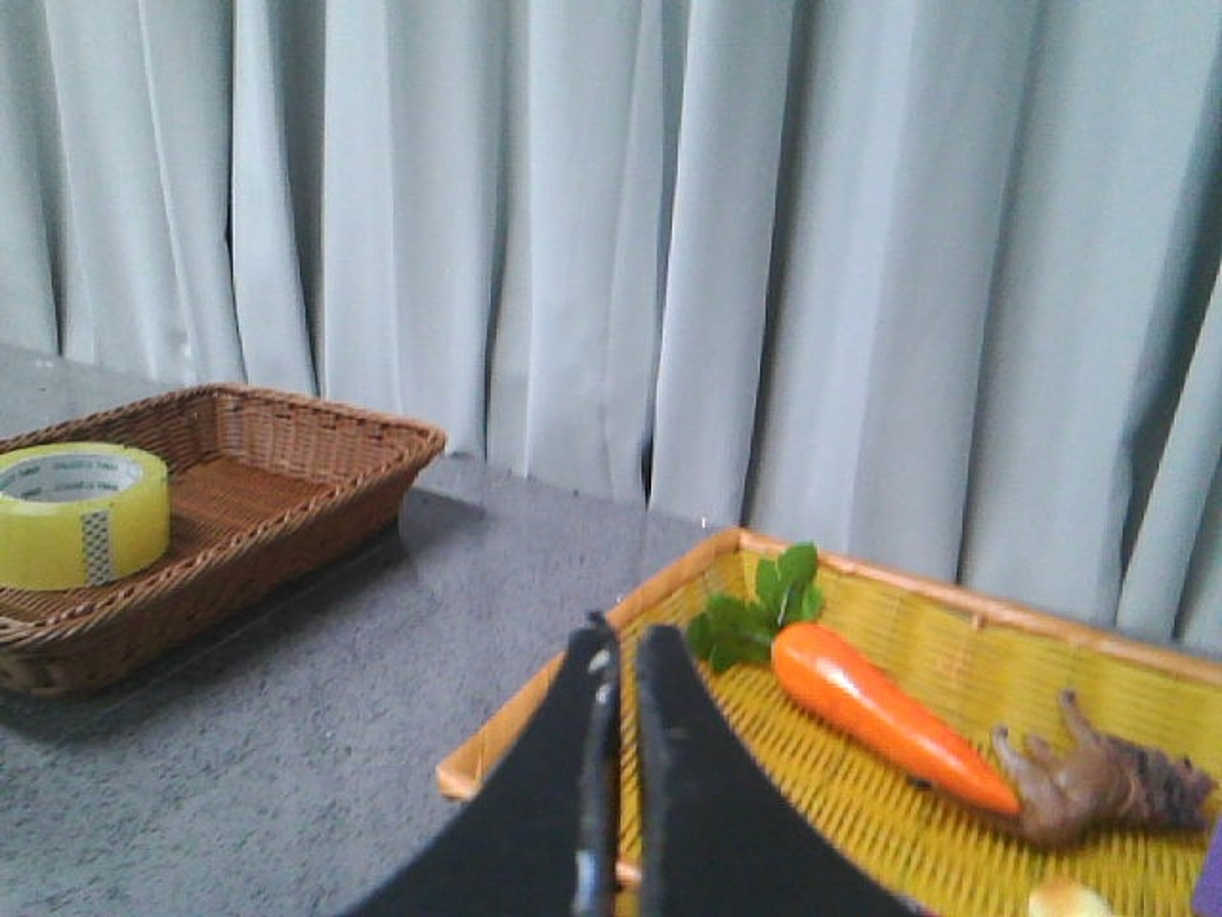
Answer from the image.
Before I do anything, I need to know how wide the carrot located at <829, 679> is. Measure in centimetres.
About 3.1 centimetres, judging by the image.
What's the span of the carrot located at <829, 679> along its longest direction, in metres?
0.132 metres or so.
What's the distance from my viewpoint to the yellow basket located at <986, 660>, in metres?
About 0.504 metres from the camera.
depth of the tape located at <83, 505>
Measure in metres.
It's 0.550 metres away.
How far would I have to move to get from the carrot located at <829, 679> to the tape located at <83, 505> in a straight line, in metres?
About 0.435 metres apart.
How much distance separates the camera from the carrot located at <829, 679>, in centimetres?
The camera is 48.2 centimetres from the carrot located at <829, 679>.
